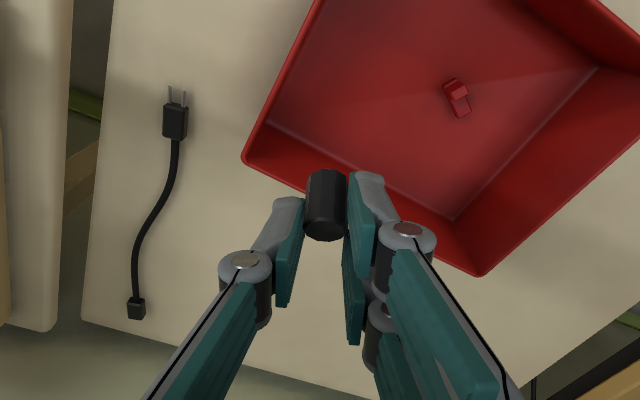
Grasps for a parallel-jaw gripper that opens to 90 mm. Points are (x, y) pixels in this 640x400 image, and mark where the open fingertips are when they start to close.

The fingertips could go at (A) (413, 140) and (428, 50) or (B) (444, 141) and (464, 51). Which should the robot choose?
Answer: B

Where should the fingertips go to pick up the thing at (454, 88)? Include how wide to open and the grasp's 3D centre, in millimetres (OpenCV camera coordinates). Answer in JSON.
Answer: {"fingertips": [[417, 105], [491, 76]], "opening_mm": 65, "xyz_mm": [118, -96, 301]}

